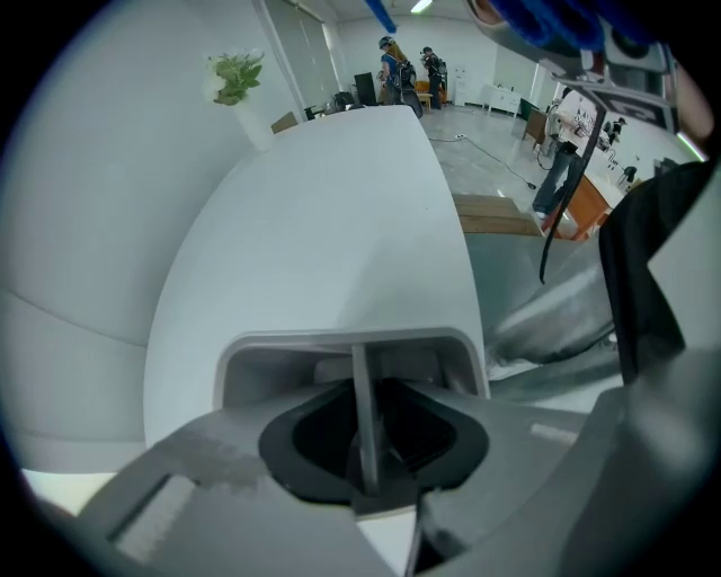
- distance from camera to pixel [291, 219]: 22 cm
- Euclidean distance pixel [291, 219] to pixel [288, 299]: 13 cm
- more distant of pixel [231, 330] / pixel [227, 265]: pixel [227, 265]
